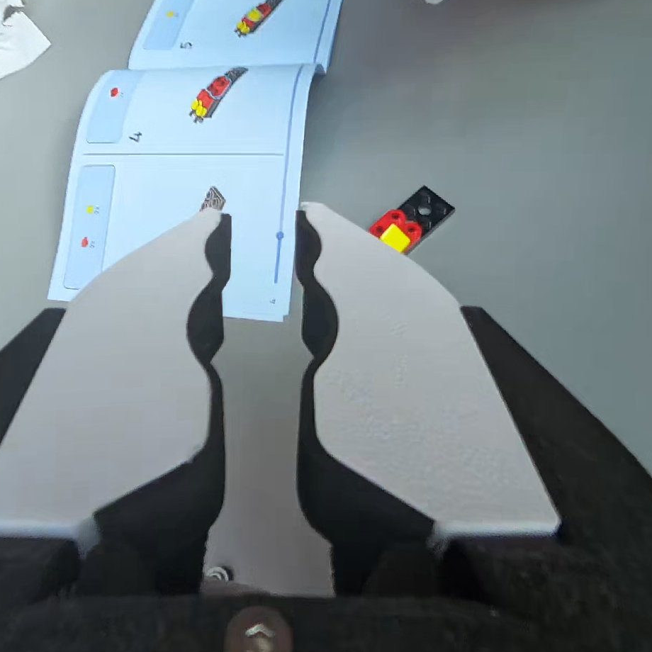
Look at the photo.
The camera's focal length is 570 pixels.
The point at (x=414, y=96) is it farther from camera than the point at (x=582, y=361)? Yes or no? yes
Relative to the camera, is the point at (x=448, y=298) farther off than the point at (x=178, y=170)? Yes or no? no
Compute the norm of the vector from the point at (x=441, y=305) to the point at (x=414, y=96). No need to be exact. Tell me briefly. 178mm
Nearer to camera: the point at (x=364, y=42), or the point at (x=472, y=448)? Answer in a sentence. The point at (x=472, y=448) is in front.
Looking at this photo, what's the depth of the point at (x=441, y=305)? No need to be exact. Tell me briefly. Depth: 98mm.
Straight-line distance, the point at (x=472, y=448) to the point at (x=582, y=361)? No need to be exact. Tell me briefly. Approximately 141mm.
